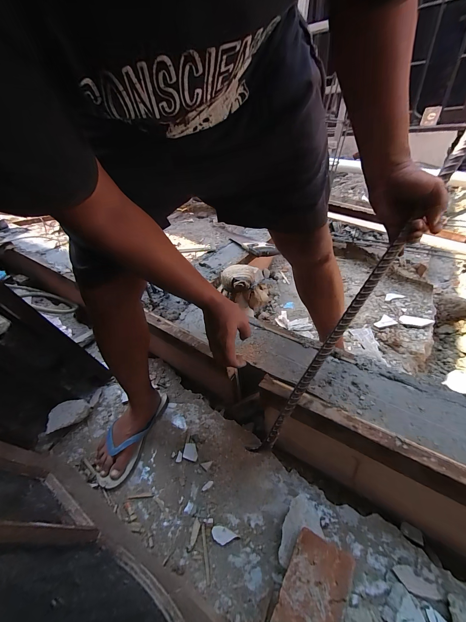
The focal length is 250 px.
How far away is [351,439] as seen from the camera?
1.501ft

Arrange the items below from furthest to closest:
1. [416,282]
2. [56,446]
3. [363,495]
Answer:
[416,282]
[56,446]
[363,495]

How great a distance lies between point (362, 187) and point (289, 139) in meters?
1.921

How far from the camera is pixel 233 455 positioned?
25.28 inches

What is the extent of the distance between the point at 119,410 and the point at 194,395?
0.753 feet

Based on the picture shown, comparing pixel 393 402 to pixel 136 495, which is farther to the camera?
pixel 136 495

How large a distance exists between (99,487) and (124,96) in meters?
0.746

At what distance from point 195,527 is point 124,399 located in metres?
0.415

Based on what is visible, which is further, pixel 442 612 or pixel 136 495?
pixel 136 495

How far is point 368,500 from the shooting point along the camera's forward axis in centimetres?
57.7

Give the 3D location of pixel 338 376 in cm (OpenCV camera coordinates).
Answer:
(24.1, 14.8, 57.4)

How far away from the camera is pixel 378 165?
0.380 m

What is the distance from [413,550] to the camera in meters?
0.486

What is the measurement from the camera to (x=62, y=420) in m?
0.716

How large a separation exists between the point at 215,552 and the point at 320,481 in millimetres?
275

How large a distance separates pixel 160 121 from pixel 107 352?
0.454m

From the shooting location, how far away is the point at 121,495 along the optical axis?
0.586 meters

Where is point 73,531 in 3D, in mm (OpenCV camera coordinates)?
(-242, 334, 384)

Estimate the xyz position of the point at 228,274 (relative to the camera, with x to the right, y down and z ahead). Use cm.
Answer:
(-1.6, -12.2, 83.6)

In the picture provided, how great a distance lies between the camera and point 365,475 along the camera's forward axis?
530 mm

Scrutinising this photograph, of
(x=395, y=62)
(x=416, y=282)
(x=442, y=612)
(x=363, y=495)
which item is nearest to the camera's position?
(x=395, y=62)

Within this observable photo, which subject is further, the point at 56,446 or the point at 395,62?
the point at 56,446

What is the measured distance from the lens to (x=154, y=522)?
0.547 meters
